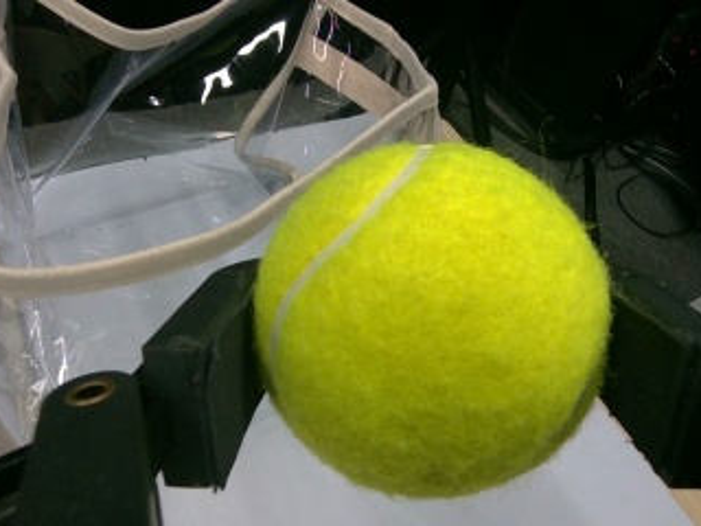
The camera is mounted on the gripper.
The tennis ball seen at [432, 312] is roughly 5.8 cm across.
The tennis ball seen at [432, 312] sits 6.8 cm from the camera.
